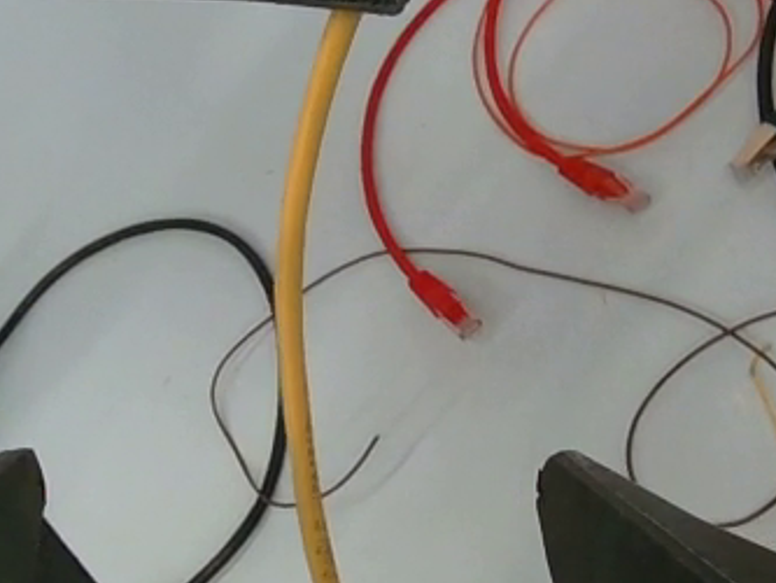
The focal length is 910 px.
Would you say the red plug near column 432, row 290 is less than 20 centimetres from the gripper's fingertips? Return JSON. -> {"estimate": false}
